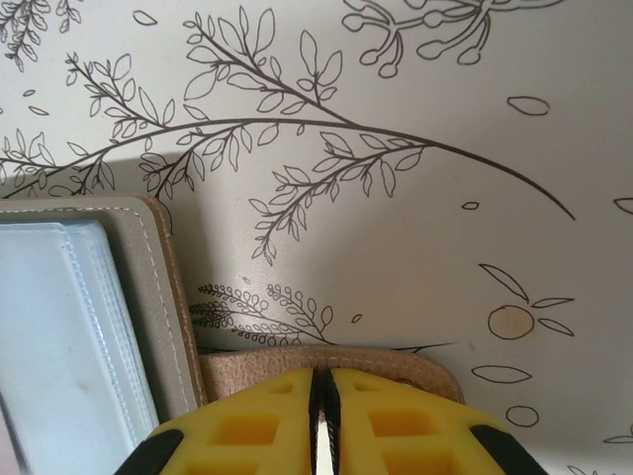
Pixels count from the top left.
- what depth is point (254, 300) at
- 9.2 cm
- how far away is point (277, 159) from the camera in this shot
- 8.1 cm
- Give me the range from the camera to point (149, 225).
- 8.0 cm
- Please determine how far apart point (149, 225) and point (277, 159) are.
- 3.0 cm
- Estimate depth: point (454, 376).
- 8.4 cm
